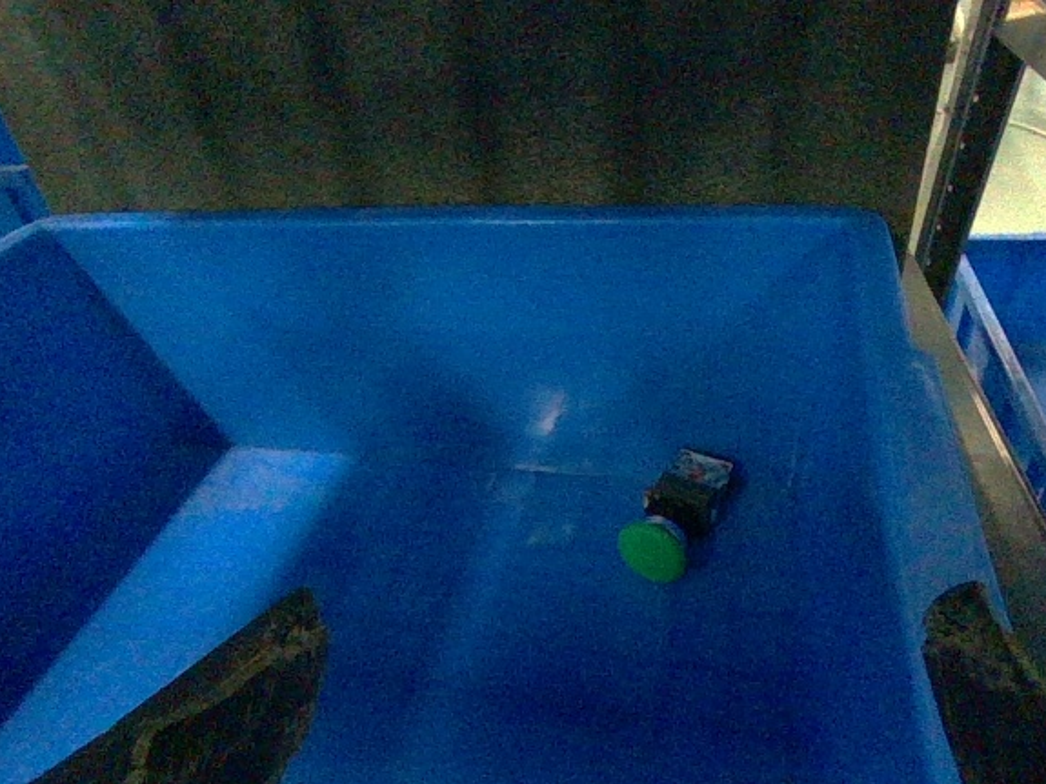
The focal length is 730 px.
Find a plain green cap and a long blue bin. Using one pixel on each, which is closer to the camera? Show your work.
Plain green cap: at (652, 550), depth ~ 35.4 cm
Long blue bin: at (450, 395), depth ~ 41.3 cm
Compare the depths: 35.4 < 41.3
Closer to the camera: plain green cap
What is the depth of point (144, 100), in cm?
36.1
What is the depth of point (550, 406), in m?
0.398
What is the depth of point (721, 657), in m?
0.331
